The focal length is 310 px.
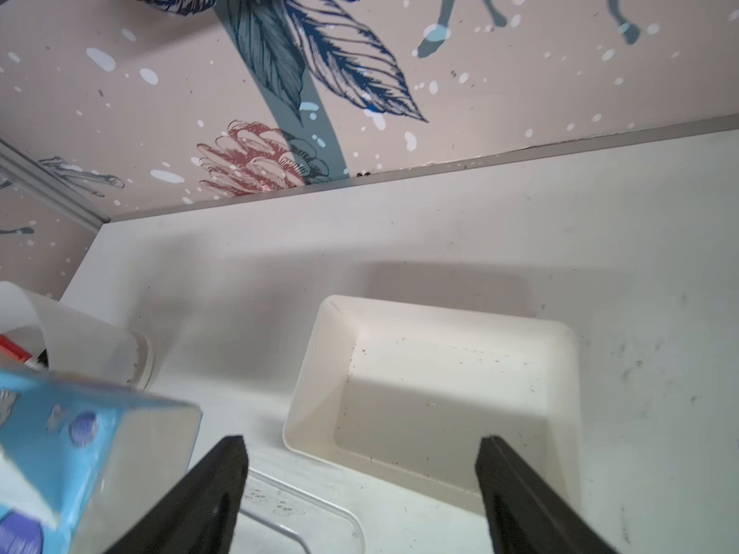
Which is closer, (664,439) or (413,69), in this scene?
(664,439)

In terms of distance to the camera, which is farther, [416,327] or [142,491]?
[416,327]

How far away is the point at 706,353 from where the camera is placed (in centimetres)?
27.9

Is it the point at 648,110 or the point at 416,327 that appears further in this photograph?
the point at 648,110

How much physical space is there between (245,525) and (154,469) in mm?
219

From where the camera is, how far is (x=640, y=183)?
363 millimetres

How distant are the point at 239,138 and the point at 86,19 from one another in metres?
0.217

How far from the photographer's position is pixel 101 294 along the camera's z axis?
56.8 cm

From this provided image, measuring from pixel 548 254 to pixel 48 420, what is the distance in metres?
0.431

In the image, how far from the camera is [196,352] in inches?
17.37

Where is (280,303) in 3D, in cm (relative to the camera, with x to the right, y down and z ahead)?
(-12.7, 3.4, 43.7)

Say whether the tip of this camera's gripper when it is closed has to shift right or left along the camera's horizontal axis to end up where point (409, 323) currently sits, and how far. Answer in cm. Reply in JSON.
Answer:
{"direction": "right", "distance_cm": 4.3}

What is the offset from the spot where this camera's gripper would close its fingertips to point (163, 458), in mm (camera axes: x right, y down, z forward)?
(-109, 42, 70)

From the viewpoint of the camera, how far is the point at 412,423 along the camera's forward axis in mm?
321

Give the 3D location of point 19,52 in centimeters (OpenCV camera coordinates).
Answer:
(-50.3, -30.0, 42.5)

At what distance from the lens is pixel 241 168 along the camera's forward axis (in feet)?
1.838

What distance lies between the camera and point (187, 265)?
53.3 cm

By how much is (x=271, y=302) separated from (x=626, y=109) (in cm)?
52.5

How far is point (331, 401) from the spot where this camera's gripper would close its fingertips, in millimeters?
250

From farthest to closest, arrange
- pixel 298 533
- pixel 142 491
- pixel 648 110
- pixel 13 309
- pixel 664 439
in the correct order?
pixel 648 110 → pixel 13 309 → pixel 298 533 → pixel 664 439 → pixel 142 491

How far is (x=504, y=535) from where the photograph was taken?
8.0 centimetres

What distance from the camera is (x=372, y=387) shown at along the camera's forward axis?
350mm

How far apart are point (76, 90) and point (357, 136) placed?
0.443m

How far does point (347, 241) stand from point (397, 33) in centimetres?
24.8

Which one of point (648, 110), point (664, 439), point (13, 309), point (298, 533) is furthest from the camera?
point (648, 110)

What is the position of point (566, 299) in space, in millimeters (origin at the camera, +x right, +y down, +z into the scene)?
(205, 22, 331)

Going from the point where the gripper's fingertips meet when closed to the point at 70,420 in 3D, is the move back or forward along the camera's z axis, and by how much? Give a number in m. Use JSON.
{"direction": "forward", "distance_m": 0.056}
